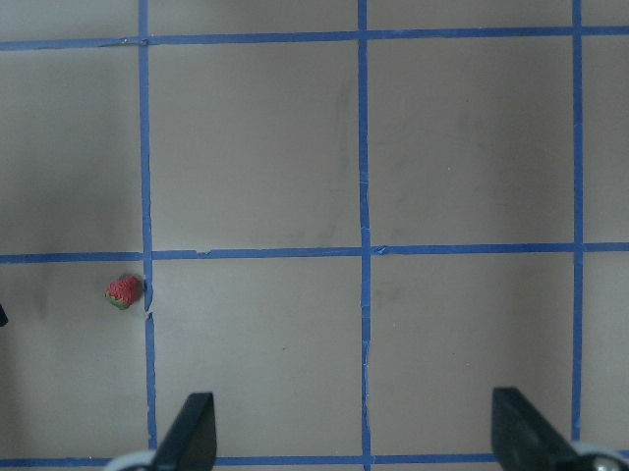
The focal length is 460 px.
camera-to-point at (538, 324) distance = 20 in
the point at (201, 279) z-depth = 20 in
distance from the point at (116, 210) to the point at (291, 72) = 10 in
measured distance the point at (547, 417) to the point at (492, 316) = 5 in
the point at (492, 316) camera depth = 20 in
